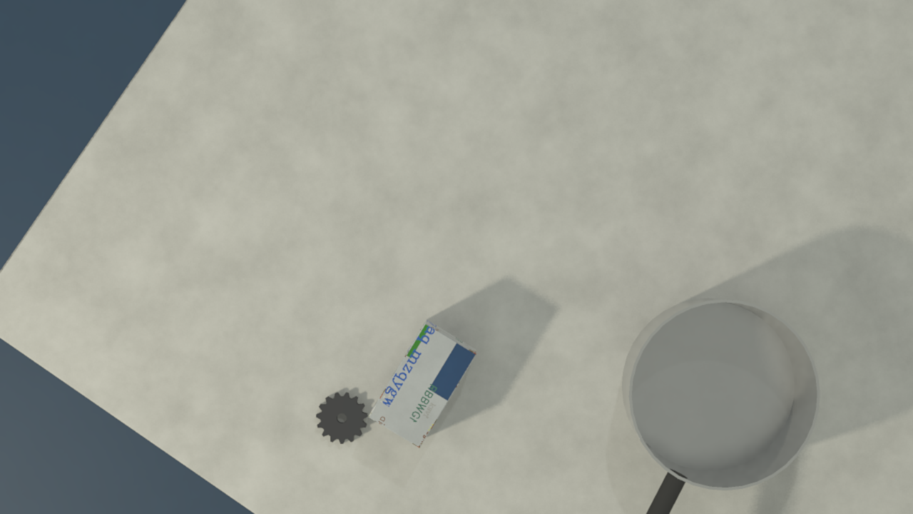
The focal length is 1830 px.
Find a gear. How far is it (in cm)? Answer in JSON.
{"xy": [339, 427], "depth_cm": 201.7}
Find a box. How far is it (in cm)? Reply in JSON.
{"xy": [423, 383], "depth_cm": 194.7}
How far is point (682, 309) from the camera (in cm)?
191.3
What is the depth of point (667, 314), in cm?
195.8
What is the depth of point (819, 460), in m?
2.028
